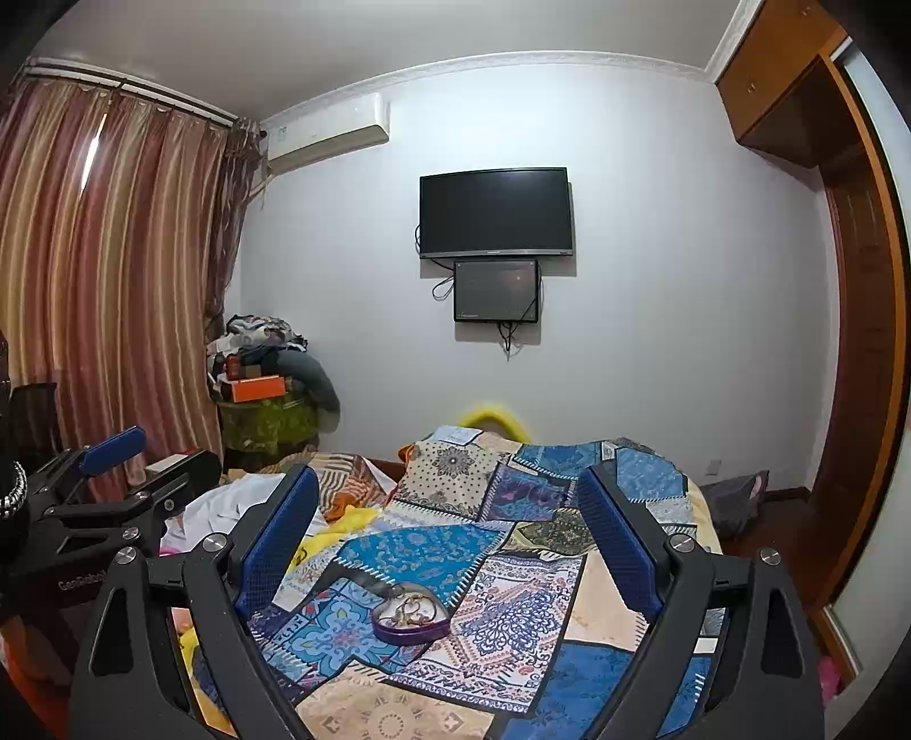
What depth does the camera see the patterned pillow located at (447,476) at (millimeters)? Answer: Looks like 849 millimeters.
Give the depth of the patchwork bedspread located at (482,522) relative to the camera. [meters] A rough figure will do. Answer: Estimated at 0.69 meters.
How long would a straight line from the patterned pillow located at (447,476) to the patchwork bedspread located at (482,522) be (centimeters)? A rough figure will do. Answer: I get 18 centimeters.
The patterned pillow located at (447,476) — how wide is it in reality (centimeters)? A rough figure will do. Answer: Just about 21 centimeters.
